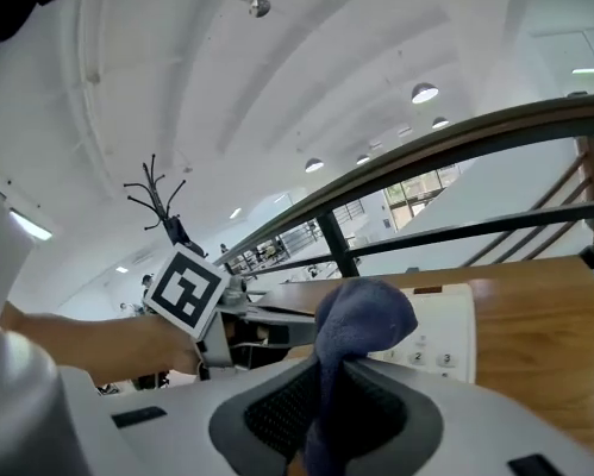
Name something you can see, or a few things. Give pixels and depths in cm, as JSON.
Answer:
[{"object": "telephone", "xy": [444, 336], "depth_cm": 13.1}, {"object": "dark blue cloth", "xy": [349, 317], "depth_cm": 9.8}]

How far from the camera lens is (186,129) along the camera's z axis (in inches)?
141.88

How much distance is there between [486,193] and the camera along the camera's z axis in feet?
3.977

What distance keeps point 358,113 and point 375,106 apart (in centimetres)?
58.3

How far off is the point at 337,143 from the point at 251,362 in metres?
7.425

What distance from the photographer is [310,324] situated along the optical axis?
0.180 metres

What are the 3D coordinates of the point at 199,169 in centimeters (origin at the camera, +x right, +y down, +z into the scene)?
(-274.0, -195.1, 485.7)

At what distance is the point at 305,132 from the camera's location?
5.655 metres

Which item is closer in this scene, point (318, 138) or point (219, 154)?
point (219, 154)

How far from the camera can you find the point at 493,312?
0.156m

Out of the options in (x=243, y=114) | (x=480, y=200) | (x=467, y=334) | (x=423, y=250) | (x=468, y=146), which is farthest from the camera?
(x=243, y=114)

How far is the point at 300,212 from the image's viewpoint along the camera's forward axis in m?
0.702

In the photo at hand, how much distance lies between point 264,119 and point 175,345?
5.571 metres

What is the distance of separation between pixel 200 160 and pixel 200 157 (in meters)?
0.077

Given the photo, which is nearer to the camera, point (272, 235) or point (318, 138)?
point (272, 235)

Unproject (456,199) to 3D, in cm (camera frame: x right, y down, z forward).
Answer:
(164.8, -48.3, 147.5)

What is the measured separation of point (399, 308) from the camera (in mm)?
94

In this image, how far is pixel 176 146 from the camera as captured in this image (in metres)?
3.895
